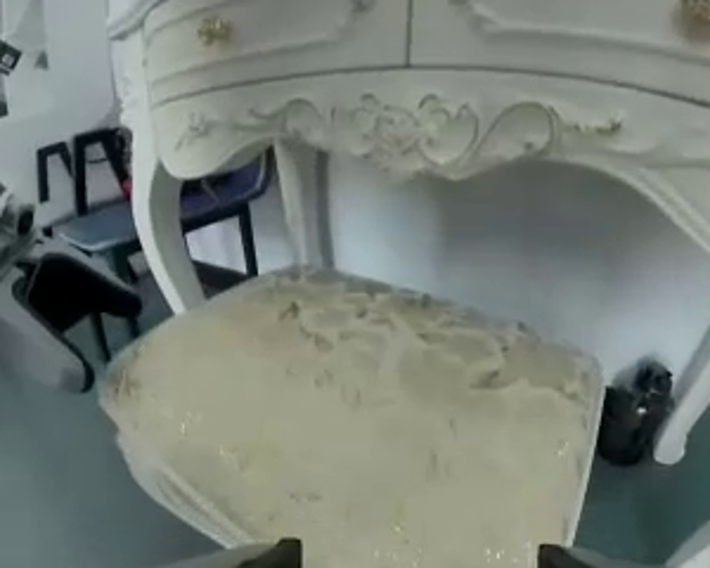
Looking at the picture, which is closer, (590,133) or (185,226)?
(590,133)

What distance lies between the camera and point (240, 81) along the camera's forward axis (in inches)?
14.34

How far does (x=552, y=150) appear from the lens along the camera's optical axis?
225 mm

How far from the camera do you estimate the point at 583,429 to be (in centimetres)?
17.7

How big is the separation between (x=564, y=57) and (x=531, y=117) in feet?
0.150

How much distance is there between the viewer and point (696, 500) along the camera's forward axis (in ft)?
1.421

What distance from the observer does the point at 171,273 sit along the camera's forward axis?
610 millimetres

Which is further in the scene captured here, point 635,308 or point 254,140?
point 635,308

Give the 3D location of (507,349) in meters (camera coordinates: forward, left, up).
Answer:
(0.236, -0.109, -0.044)

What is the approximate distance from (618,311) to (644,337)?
0.077 metres

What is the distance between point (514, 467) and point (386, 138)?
0.267 meters

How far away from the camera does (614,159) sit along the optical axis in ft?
0.653

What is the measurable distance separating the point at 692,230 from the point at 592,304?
1.638 feet

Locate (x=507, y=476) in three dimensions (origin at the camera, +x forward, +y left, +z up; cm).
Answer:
(15.5, -7.9, -9.9)

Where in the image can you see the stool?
(363, 453)

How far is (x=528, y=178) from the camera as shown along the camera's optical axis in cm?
60.9

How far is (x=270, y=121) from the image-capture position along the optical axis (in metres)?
0.363

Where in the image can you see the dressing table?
[599, 27]

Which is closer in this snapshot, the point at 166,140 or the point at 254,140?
the point at 254,140
